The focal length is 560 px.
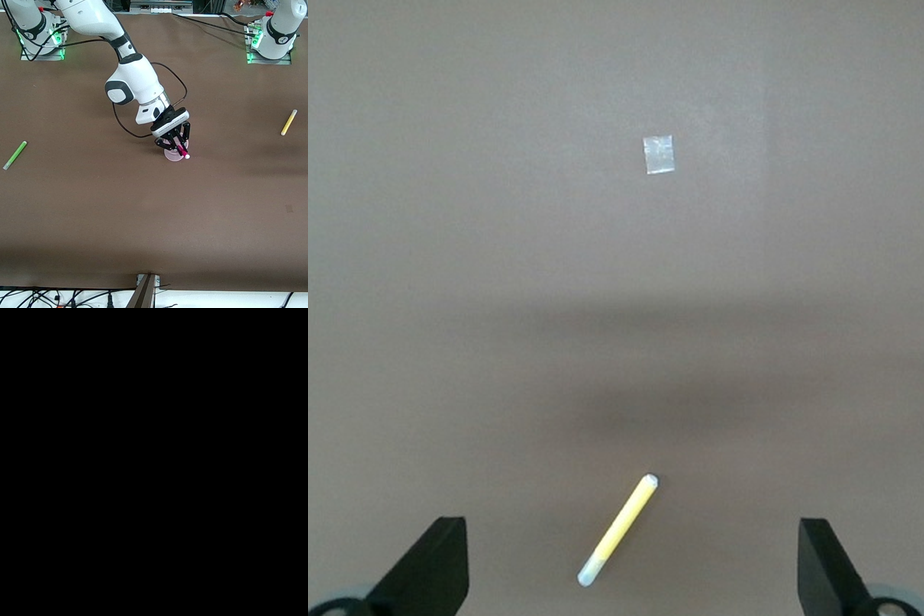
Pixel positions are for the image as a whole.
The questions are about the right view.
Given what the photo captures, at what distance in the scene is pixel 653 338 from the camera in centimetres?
51.3

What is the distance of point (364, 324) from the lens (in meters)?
0.537

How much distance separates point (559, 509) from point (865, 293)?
0.356 m

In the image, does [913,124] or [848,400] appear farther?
[848,400]

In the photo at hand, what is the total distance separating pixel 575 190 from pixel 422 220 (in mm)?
139

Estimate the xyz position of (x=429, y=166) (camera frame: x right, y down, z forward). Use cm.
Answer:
(-16.1, -12.2, 50.5)

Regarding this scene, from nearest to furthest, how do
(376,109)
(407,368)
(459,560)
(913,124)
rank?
(459,560)
(913,124)
(376,109)
(407,368)

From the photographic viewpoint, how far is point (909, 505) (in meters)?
0.517

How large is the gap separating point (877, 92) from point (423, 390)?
48.4 centimetres

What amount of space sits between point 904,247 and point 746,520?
29.9 cm

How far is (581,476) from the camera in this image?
0.545 m

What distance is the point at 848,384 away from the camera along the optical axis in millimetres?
502

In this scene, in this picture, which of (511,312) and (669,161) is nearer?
(669,161)

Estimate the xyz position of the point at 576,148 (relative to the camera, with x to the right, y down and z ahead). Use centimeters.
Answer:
(-3.2, -13.6, 48.9)

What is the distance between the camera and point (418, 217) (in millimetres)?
514

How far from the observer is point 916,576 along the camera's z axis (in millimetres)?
530

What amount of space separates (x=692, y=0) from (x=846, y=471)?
44.2cm

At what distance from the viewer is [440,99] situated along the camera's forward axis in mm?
493

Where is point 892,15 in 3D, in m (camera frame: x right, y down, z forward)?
(0.227, -0.240, 0.442)

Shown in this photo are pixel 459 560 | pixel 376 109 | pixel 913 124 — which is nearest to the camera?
pixel 459 560

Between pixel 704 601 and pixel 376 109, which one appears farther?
pixel 704 601

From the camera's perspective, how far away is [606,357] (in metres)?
0.520

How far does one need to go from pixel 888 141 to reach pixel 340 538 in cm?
64.1
